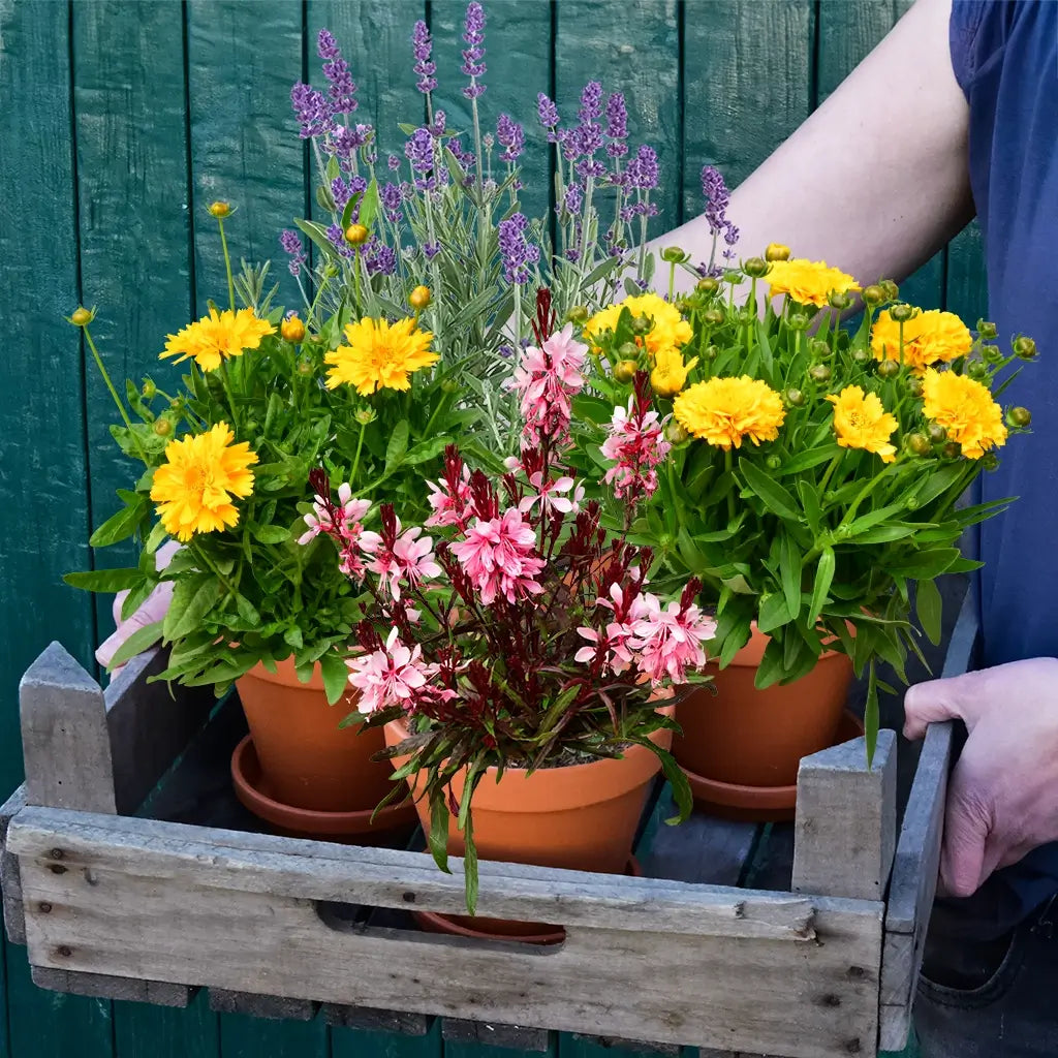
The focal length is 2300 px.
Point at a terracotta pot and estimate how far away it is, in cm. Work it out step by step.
Position in the image: (557, 809)
Edges: (419, 818), (644, 803)
Span in pixels = √((644 - 419)² + (818 - 803)²) = 225 px
Real span ≈ 10.3 cm
Depth = focal length × real span / span in pixels = 2300 × 10.3 / 225 = 105.3 cm
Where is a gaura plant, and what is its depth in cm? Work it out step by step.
Position in the image: (514, 614)
Edges: (471, 910), (542, 292)
Span in pixels = √((542 - 471)² + (910 - 292)²) = 622 px
Real span ≈ 27.2 cm
Depth = focal length × real span / span in pixels = 2300 × 27.2 / 622 = 100.6 cm
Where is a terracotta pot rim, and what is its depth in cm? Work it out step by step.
Position in the image: (563, 777)
Edges: (396, 766), (658, 770)
Span in pixels = √((658 - 396)² + (770 - 766)²) = 262 px
Real span ≈ 12.0 cm
Depth = focal length × real span / span in pixels = 2300 × 12.0 / 262 = 105.3 cm
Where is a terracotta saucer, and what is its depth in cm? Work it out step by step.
Position in the image: (500, 924)
Edges: (421, 928), (641, 877)
Span in pixels = √((641 - 421)² + (928 - 877)²) = 226 px
Real span ≈ 10.5 cm
Depth = focal length × real span / span in pixels = 2300 × 10.5 / 226 = 106.9 cm
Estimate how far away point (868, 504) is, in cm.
104.8
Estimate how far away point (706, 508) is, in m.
1.058
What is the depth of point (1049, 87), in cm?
127.2
